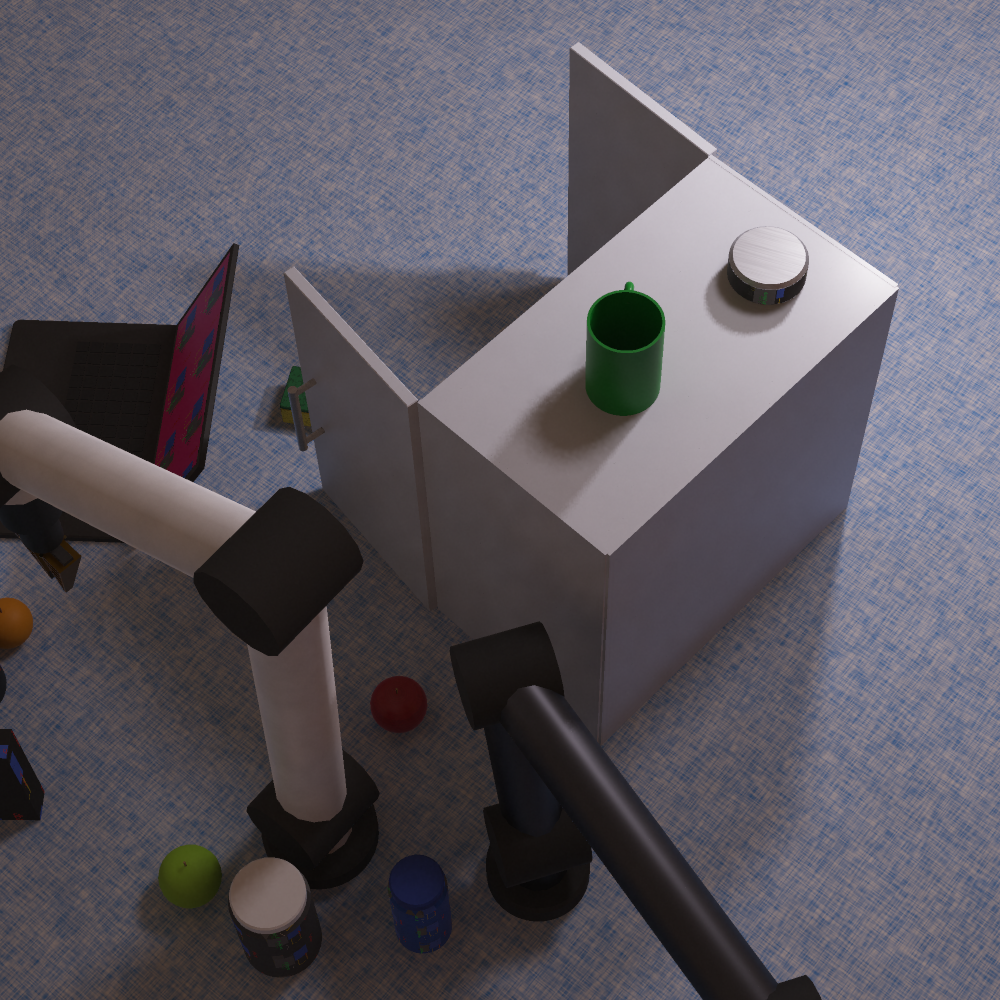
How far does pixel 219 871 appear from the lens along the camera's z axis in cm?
229.1

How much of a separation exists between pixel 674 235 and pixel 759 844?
27.47 inches

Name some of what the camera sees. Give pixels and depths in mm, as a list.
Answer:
- mug (619, 370): 2040 mm
- jar (275, 917): 2148 mm

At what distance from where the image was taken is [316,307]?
2.190 m

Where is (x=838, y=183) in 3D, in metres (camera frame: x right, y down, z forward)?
(0.470, -0.439, 2.841)

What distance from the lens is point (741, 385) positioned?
6.971ft

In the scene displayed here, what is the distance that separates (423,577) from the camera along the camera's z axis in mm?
2437

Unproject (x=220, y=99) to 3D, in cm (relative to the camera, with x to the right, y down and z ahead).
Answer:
(-40.2, -57.6, 294.7)

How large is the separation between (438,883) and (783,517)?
0.596 m

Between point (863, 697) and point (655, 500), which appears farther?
point (863, 697)

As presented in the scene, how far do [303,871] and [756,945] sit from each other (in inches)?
20.15

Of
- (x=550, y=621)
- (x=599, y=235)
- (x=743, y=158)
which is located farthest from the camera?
(x=743, y=158)

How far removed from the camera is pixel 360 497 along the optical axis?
8.101 feet

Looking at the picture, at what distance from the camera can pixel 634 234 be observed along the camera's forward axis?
2.232 metres

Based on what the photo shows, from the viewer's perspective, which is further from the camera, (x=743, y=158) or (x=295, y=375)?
(x=743, y=158)

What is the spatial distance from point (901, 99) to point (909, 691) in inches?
36.95

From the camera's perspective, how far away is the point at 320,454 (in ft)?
8.237

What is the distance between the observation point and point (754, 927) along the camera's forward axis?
2.286 m
